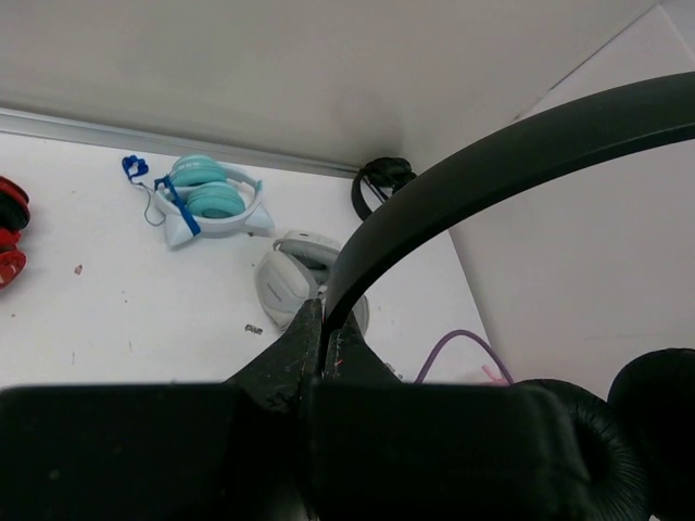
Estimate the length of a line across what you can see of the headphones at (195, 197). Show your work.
True size ~ 16.7 cm
Edge pixels: (156, 205), (261, 186)
Size in pixels = sqrt((261 - 156)**2 + (205 - 186)**2) = 107 px
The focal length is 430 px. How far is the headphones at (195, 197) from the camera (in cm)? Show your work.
Depth = focal length * true size / size in pixels = 430 * 16.7 / 107 = 67.1 cm
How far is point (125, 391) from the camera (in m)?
0.035
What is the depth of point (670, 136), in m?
0.079
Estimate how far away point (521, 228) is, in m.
0.912
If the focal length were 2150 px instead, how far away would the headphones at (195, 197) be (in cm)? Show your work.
Depth = focal length * true size / size in pixels = 2150 * 16.7 / 107 = 335.6 cm
